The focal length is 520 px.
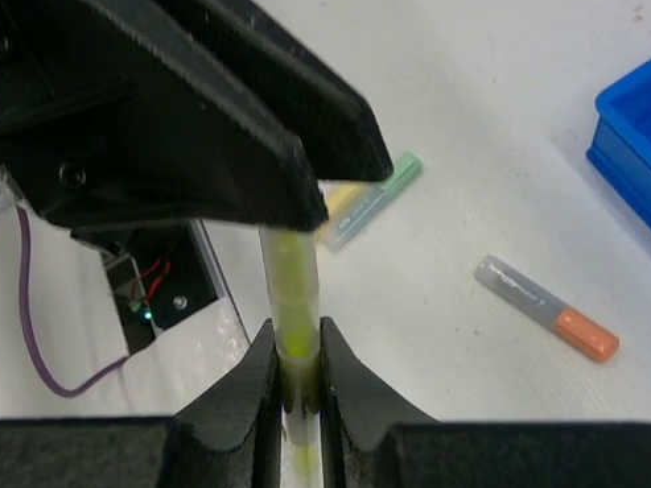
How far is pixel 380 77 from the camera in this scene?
21.31 inches

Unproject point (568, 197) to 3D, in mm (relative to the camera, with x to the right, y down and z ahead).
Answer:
(205, -40, 445)

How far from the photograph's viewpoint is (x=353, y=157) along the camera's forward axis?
9.1 centimetres

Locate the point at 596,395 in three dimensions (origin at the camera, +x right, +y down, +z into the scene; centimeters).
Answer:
(20.3, 11.4, 39.3)

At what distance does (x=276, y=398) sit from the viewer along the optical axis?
0.08m

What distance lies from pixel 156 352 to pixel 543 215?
1.263 ft

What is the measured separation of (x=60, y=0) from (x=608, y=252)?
438 mm

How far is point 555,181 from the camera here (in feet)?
1.48

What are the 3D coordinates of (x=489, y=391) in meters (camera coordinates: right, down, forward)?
(0.131, 0.118, 0.417)

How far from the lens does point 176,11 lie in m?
0.09

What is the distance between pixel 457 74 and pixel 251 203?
483 millimetres

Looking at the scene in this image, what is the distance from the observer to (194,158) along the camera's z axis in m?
0.09

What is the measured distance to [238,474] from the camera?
47 millimetres

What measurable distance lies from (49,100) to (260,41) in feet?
0.17

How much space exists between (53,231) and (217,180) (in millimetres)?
616

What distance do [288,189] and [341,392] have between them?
35mm

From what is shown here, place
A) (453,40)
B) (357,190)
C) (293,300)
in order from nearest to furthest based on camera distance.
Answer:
(293,300) < (357,190) < (453,40)

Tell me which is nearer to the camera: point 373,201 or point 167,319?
point 373,201

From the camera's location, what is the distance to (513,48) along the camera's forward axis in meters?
0.50

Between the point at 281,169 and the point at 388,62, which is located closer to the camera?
the point at 281,169

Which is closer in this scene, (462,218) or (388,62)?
(462,218)

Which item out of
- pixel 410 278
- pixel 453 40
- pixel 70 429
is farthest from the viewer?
pixel 453 40

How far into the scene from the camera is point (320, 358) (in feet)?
0.36
